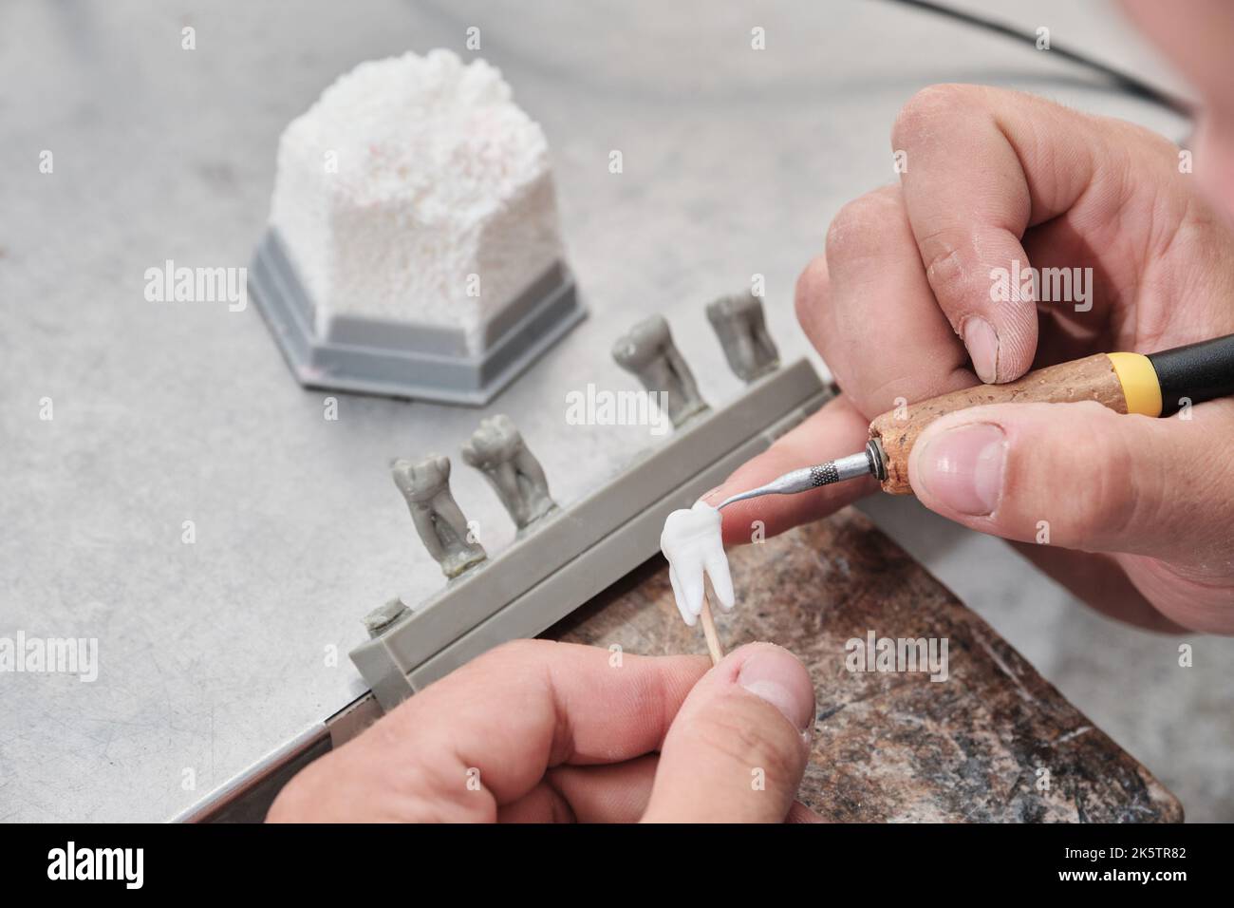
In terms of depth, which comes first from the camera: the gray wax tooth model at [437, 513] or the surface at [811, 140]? Closer: the gray wax tooth model at [437, 513]
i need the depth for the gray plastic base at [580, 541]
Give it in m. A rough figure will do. The gray plastic base at [580, 541] sits about 0.31 m away.
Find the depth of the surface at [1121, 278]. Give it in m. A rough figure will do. I'd estimate 0.32 m.
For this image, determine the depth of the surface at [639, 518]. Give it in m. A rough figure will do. 0.31 m.
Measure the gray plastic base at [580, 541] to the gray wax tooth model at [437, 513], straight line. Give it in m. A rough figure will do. Roughly 0.03 m.
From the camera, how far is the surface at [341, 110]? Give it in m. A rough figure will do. Roughly 0.34 m from the viewpoint.
